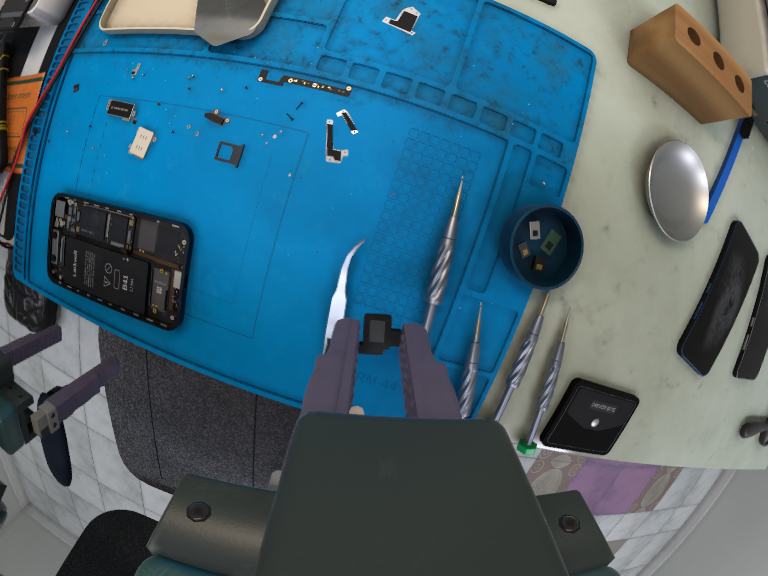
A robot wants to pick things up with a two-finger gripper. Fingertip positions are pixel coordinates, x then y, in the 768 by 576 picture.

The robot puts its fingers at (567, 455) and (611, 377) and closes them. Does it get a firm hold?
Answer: Yes

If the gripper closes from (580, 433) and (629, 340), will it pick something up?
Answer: No

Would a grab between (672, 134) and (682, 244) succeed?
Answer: Yes

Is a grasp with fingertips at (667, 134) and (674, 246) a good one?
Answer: Yes

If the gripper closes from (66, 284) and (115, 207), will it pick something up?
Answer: No

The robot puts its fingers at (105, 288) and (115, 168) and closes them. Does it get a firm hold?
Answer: No

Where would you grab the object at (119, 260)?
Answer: [[105, 311], [116, 195]]

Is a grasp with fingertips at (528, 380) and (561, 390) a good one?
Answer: Yes

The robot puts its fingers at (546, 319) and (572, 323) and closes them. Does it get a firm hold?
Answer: No

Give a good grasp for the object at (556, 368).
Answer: [[526, 386], [562, 389]]

